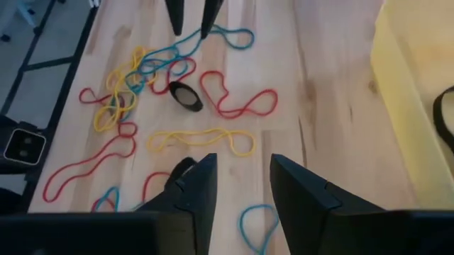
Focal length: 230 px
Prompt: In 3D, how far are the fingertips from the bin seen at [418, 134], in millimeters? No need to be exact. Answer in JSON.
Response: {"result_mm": 170}

